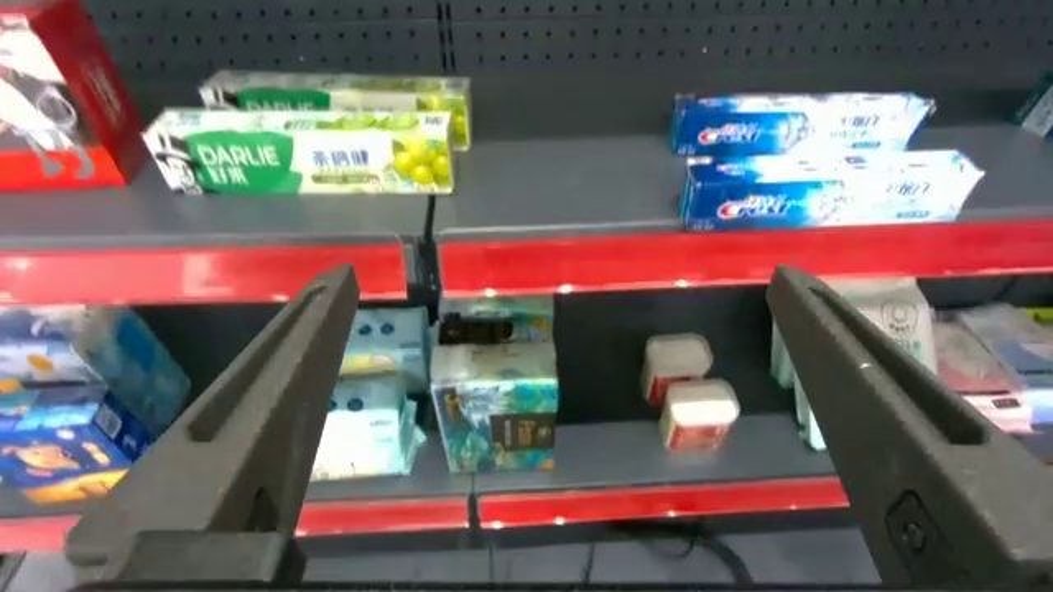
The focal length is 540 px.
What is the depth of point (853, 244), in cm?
39.2
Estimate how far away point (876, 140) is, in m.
0.45
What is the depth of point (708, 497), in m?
0.68
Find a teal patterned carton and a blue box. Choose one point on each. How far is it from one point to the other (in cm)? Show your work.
Teal patterned carton: at (496, 385), depth ~ 55.1 cm
Blue box: at (741, 124), depth ~ 44.2 cm
Gap in the image plane ~ 31.2 cm
Depth gap = 55.1 - 44.2 = 10.9 cm
Distance = sqrt(gap in the image plane**2 + depth gap**2) = sqrt(31.2**2 + 10.9**2) = 33.0 cm
